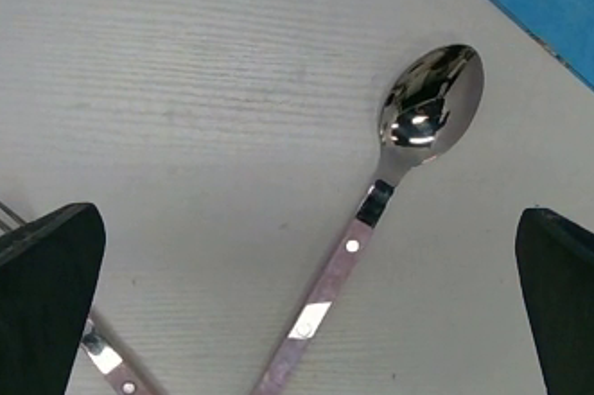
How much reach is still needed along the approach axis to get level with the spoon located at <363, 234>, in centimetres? 9.9
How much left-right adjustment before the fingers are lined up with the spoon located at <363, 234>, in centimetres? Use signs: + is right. +1.8
